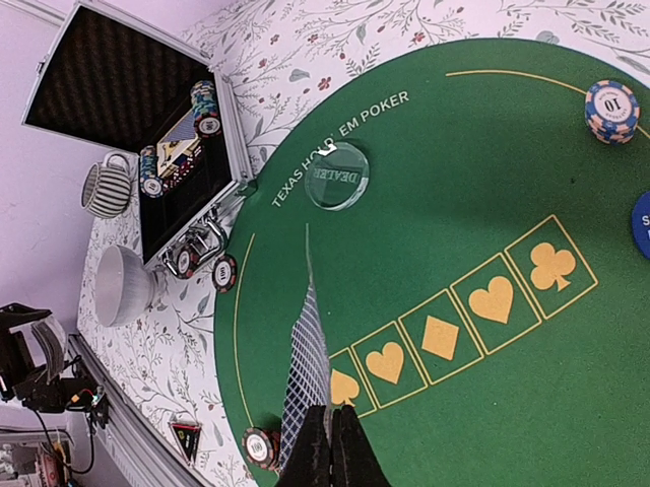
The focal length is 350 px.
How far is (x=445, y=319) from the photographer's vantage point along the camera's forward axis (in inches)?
8.87

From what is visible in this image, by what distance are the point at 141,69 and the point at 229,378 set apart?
399 mm

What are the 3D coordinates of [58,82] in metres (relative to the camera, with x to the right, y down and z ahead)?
(-0.341, -0.202, 0.315)

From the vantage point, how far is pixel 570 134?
0.193 m

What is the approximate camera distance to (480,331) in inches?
8.26

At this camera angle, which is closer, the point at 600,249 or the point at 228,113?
the point at 600,249

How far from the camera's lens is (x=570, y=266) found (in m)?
0.183

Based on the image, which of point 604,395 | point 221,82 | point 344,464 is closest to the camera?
point 344,464

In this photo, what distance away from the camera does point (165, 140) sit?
452 mm

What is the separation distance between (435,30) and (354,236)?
0.207 m

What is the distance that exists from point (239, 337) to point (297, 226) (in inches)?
5.01

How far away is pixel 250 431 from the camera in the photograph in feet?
0.910

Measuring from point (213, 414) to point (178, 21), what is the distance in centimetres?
71.8

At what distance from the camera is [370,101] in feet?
0.964

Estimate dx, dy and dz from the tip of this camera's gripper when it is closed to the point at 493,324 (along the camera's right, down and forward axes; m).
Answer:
(0.108, 0.002, 0.113)

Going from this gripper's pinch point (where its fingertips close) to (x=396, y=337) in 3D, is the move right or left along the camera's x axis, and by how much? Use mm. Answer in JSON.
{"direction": "right", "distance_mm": 49}

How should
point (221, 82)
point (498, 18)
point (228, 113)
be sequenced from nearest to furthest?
point (498, 18), point (228, 113), point (221, 82)

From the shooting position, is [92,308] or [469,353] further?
[92,308]

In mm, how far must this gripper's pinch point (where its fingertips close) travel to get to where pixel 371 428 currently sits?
175

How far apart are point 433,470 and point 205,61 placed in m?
0.507

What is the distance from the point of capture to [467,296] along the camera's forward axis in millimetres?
220

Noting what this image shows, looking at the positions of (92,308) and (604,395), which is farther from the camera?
(92,308)

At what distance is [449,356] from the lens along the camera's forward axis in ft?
0.716

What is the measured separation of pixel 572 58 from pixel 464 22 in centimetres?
10.4

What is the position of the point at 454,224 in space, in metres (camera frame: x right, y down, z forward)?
(0.090, -0.012, 0.234)

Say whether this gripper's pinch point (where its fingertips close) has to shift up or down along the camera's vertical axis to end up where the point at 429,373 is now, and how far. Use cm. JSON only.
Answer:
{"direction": "down", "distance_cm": 4.1}

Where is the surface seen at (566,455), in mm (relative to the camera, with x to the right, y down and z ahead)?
(155, 138, 157)
